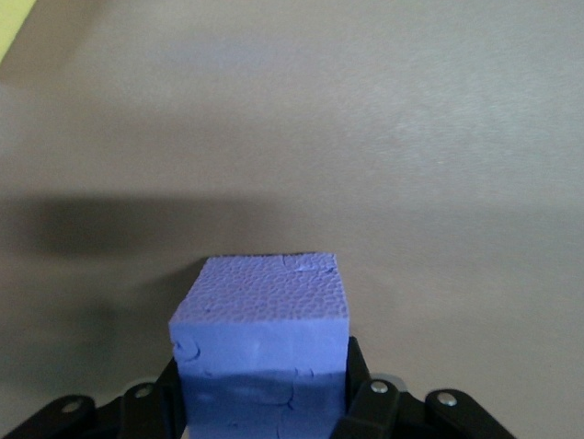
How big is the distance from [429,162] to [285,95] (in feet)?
0.244

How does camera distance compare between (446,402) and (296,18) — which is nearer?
(446,402)

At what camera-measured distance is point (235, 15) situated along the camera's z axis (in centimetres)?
16.0

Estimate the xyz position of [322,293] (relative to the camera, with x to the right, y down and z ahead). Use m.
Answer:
(0.012, 0.028, 0.137)

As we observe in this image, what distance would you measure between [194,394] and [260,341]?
0.032m

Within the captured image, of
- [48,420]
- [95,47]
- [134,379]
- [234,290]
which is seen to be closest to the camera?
[48,420]

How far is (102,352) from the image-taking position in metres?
0.182

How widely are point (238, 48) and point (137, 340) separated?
15.1cm

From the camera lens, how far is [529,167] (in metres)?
0.168

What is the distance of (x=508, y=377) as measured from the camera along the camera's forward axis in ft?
0.599

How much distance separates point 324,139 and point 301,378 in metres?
0.103

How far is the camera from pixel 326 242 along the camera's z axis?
0.571ft

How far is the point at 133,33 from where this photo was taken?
0.162m

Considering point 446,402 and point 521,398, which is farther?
point 521,398

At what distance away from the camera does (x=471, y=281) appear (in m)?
0.176

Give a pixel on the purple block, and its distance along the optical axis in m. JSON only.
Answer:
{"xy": [260, 352], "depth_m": 0.121}

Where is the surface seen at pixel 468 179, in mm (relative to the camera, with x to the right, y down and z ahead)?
(85, -19, 169)

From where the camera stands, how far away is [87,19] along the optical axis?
0.530ft
